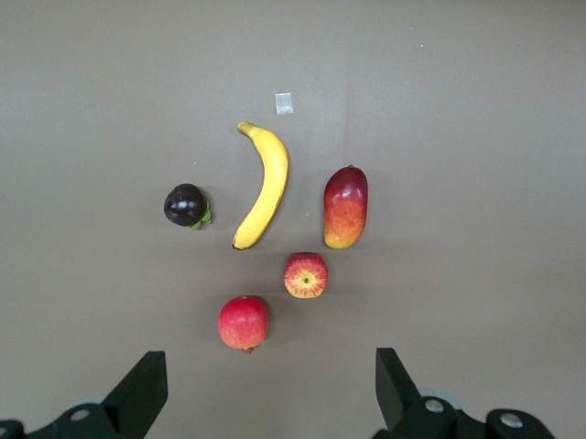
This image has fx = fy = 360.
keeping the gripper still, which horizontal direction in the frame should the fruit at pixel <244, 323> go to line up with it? right
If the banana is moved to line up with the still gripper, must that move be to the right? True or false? True
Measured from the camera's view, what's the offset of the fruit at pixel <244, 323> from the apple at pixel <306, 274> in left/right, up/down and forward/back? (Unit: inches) 3.6 left, 2.9 down, 0.5 forward
